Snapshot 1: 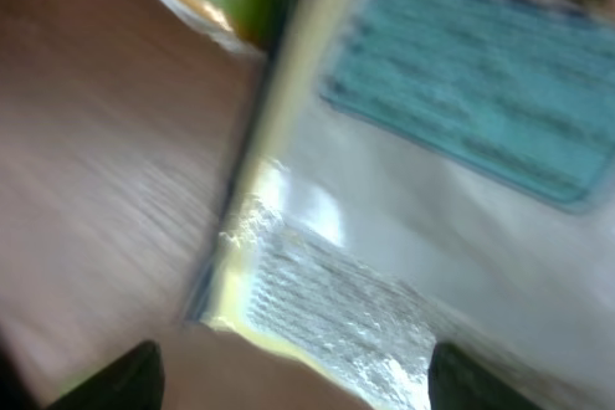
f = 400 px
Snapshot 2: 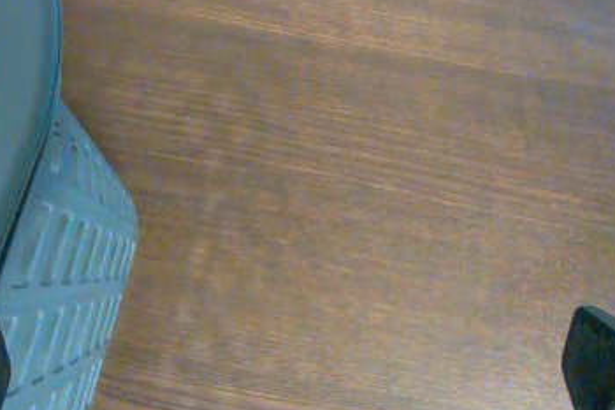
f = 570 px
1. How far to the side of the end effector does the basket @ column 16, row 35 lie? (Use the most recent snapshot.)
left 6.2 cm
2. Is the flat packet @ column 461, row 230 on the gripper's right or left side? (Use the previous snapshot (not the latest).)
right
